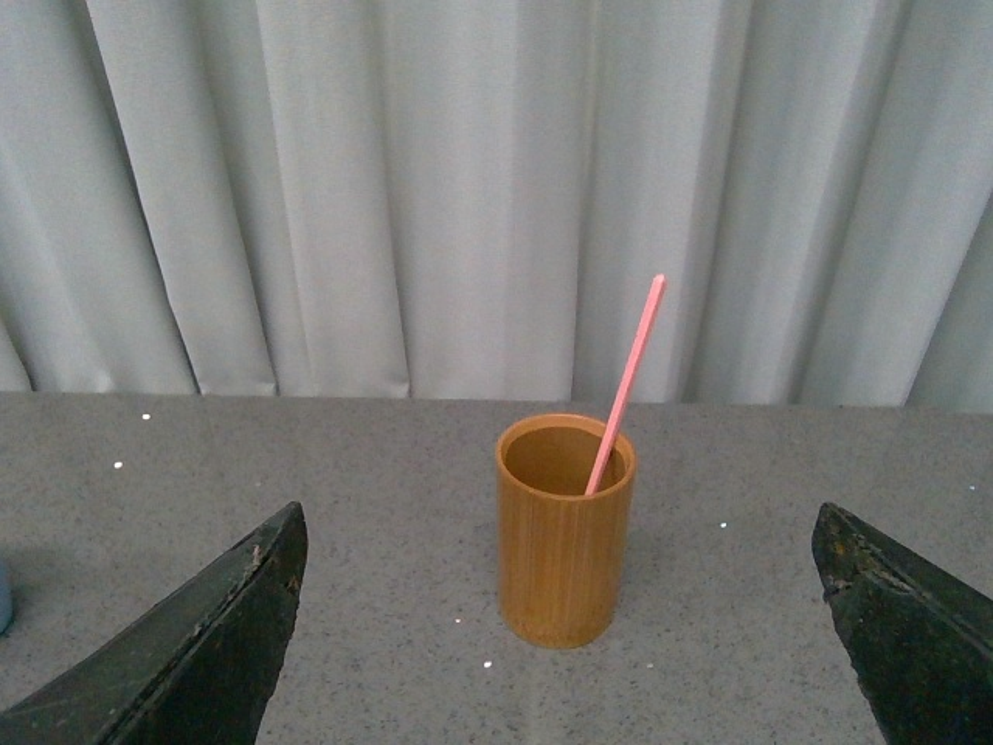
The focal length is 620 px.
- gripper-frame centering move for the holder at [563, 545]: Right: 0.029 metres; down: 0.186 metres
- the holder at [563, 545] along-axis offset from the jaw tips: 0.179 metres
